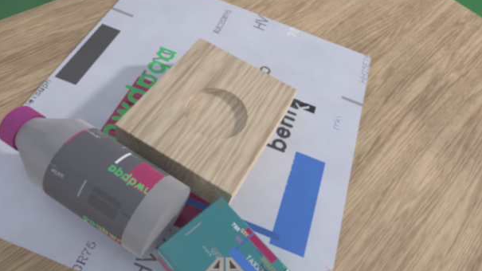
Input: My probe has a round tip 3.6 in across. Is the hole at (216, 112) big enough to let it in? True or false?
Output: False.
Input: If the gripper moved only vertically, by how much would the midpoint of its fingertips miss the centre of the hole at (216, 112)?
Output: About 5.1 in.
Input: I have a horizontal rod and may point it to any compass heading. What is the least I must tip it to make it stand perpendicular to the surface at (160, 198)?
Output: About 86 deg.
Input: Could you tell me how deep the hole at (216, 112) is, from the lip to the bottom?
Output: About 0.2 in.
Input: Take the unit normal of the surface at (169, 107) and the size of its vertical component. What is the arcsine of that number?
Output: About 90 deg.
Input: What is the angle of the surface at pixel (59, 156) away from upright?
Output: About 68 deg.
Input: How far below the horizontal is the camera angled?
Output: About 55 deg.
